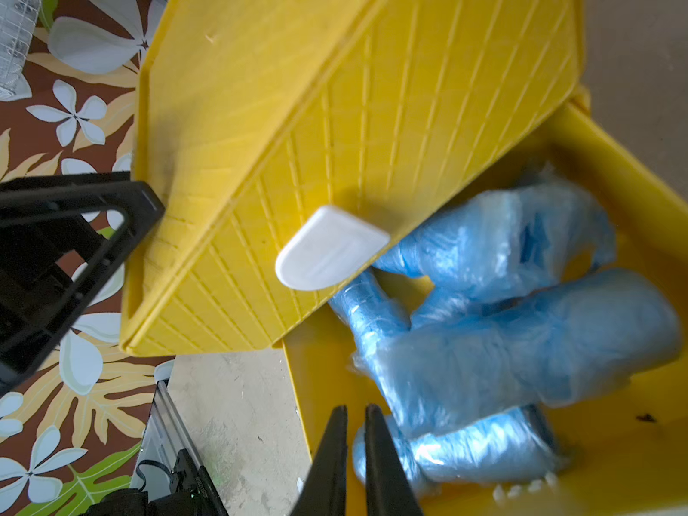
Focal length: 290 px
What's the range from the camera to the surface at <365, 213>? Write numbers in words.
Ten centimetres
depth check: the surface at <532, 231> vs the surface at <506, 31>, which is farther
The surface at <532, 231>
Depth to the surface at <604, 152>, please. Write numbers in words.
Ten centimetres
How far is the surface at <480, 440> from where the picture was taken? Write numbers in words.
Thirteen centimetres
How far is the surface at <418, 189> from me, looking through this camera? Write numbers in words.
Ten centimetres
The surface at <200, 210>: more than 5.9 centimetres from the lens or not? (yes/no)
Yes
